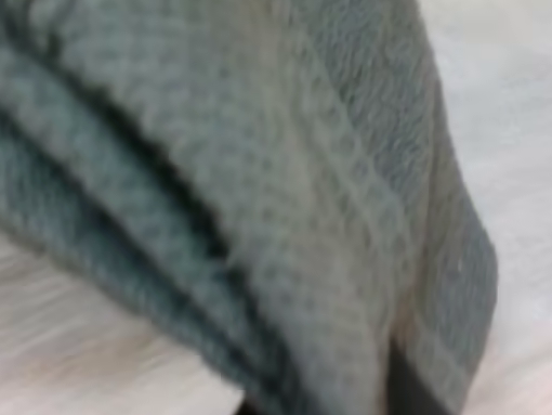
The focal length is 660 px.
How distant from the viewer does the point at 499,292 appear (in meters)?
0.212

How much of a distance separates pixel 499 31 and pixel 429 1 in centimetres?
3.1

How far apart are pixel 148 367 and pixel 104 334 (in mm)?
17

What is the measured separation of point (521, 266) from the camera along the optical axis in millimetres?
243

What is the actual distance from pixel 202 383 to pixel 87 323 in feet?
0.132

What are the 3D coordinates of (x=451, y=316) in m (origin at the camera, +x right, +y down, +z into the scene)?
(0.050, 0.031, 0.186)

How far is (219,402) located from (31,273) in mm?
69

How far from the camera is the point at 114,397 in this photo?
7.67 inches

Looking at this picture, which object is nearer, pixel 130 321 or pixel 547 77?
pixel 130 321

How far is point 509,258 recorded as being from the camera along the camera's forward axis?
0.234m

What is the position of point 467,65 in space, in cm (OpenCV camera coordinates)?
(6.5, -4.8, 22.4)

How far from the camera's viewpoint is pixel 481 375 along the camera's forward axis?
21.1cm

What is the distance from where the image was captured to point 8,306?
0.593ft

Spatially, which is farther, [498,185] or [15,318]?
[498,185]

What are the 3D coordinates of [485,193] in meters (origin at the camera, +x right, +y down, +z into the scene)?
(0.074, -0.005, 0.231)

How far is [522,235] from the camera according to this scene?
0.242 m

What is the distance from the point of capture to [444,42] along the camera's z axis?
0.218 meters

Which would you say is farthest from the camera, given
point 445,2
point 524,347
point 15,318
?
point 524,347

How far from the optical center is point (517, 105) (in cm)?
23.4

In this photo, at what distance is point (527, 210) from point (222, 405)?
0.427ft

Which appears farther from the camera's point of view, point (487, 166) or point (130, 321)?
point (487, 166)

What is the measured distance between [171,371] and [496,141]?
0.135m

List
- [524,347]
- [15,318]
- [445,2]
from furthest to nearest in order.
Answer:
1. [524,347]
2. [445,2]
3. [15,318]
